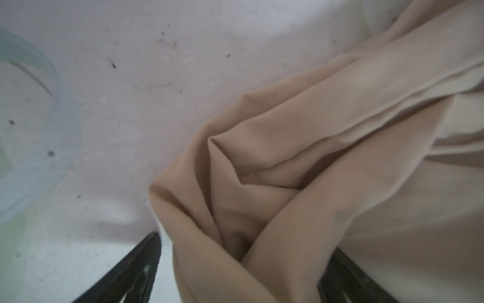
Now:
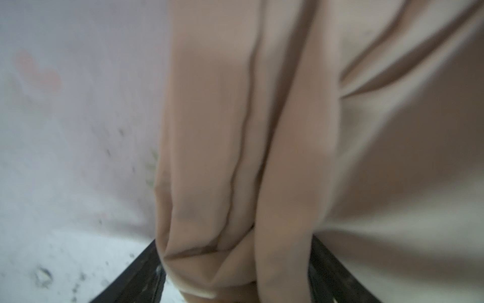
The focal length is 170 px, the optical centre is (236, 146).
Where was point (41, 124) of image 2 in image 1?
out of view
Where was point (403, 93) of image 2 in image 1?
out of view
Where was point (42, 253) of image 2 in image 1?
out of view
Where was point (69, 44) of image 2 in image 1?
out of view
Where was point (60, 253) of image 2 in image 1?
out of view
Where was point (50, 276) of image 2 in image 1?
out of view
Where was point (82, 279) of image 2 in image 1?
out of view
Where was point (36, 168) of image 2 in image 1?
out of view
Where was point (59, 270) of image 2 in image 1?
out of view
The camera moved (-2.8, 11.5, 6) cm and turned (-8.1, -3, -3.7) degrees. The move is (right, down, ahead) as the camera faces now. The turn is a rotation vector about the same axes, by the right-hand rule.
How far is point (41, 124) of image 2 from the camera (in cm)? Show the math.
Match in image 1: out of view, so can't triangulate
Depth by eye ~ 7.2 cm
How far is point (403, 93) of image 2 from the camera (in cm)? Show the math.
Match in image 1: out of view, so can't triangulate
Depth by eye ~ 6.5 cm
